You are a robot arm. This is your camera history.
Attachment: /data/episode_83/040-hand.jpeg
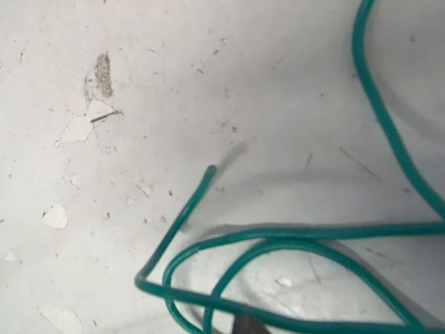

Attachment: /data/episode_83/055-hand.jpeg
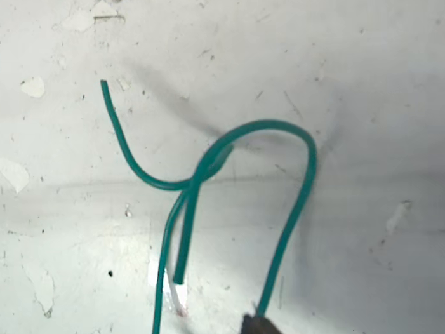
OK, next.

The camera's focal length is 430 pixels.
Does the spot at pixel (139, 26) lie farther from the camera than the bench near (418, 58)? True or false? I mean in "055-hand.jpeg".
true
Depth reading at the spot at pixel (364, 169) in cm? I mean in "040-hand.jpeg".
13.8cm
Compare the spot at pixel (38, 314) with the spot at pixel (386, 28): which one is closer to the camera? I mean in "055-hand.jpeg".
the spot at pixel (386, 28)
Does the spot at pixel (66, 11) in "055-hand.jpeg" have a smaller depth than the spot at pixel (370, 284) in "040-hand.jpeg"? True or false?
false
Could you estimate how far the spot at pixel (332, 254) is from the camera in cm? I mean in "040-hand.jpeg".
14.3cm
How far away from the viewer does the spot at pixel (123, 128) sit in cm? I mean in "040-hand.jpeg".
17.3cm
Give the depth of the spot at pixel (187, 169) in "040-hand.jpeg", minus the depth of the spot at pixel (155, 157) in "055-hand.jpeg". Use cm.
-3.1cm
